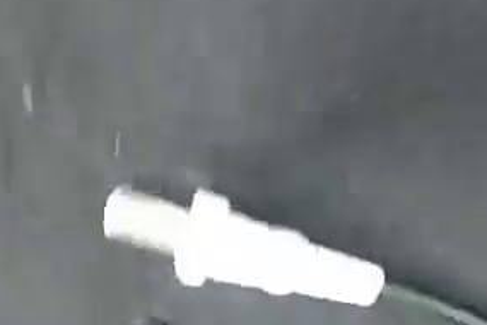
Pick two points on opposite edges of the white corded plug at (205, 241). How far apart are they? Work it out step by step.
Physical size ~ 5.3 cm
Endpoints: (108, 198), (347, 304)
Size in pixels = sqrt((347 - 108)**2 + (304 - 198)**2) = 261 px
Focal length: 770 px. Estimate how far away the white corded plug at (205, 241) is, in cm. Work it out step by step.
Distance = focal length * physical size / size in pixels = 770 * 5.3 / 261 = 15.6 cm
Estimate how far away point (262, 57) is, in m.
0.139
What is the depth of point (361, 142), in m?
0.144
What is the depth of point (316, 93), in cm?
14.1
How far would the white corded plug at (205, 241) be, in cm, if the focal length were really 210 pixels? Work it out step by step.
Distance = focal length * physical size / size in pixels = 210 * 5.3 / 261 = 4.3 cm
